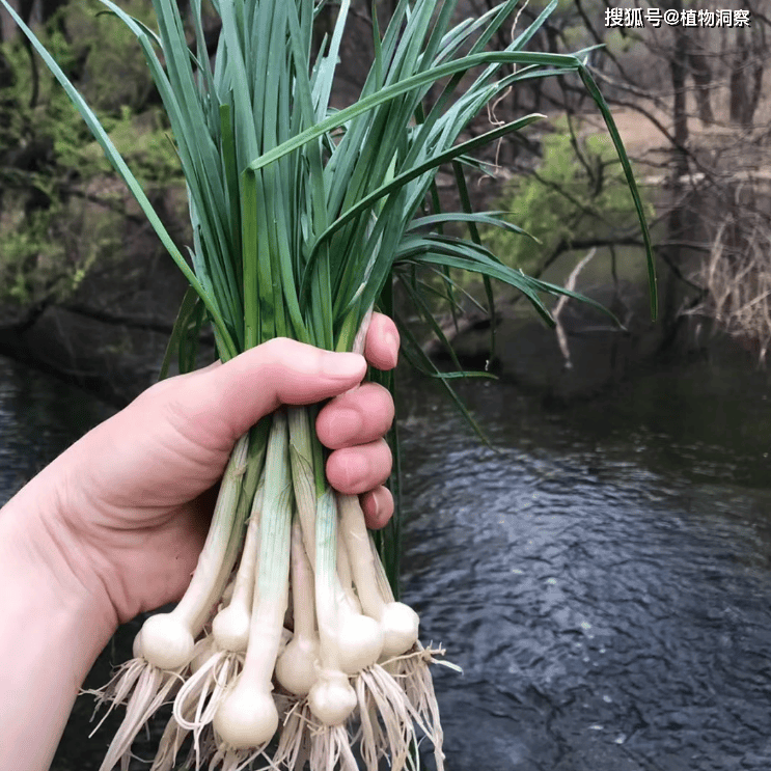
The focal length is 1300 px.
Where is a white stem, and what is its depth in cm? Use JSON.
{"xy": [267, 610], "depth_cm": 42.7}
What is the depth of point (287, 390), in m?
0.43
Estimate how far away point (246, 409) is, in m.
0.43
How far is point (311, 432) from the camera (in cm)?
44.6
